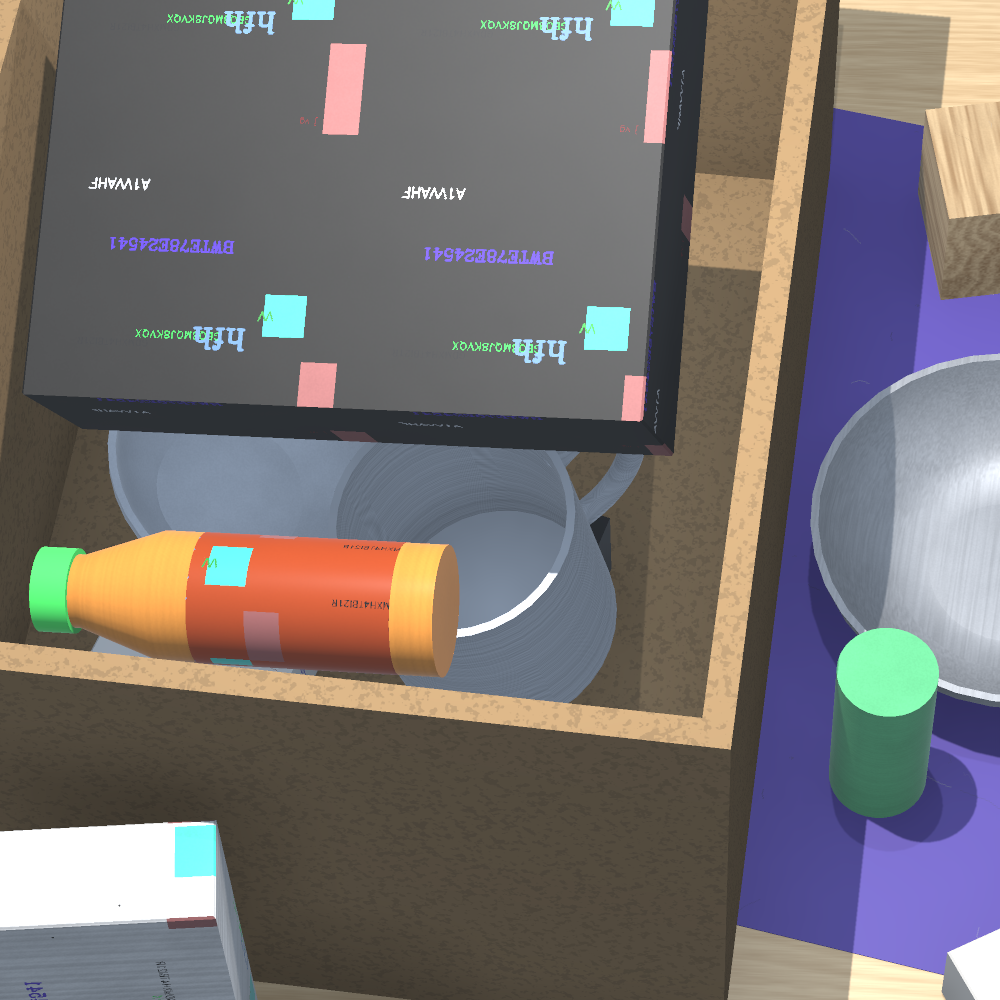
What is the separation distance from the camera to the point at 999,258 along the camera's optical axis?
1486 mm

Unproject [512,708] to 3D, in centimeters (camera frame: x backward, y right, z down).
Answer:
(-116.1, 0.4, 6.6)

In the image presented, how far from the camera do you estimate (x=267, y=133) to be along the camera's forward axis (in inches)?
49.28

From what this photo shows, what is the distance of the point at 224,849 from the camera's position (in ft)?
4.15

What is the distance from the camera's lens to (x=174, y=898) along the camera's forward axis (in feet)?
3.92

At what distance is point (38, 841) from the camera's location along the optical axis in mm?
1208

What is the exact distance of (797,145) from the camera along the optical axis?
4.187 feet

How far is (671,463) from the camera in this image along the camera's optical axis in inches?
57.71

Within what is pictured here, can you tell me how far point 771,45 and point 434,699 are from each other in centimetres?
41.1

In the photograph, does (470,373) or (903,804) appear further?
(903,804)

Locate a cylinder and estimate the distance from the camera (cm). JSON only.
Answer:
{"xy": [882, 722], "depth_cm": 131.8}

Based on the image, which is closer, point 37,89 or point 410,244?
point 410,244

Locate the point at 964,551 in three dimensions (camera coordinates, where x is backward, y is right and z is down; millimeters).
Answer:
(-1437, 183, 20)

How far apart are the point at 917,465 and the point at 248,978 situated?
349 millimetres

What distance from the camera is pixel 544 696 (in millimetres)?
1355

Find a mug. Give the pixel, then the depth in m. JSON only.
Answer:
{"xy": [498, 556], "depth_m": 1.395}

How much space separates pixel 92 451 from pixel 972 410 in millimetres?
354

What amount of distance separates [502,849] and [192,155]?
0.26 metres

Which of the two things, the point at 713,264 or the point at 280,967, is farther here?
the point at 713,264
